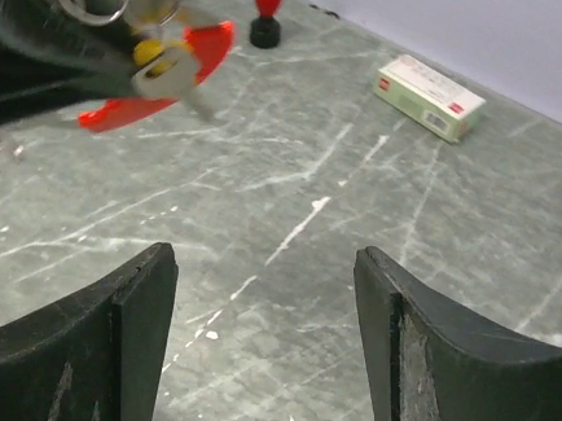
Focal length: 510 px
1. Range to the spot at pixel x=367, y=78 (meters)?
0.611 m
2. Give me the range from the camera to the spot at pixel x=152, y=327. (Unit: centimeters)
12.3 cm
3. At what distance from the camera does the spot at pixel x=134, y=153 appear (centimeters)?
50.3 cm
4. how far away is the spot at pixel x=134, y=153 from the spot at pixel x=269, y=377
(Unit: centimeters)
25.7 cm
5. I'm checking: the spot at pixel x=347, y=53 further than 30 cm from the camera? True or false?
true
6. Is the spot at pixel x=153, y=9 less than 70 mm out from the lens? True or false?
false
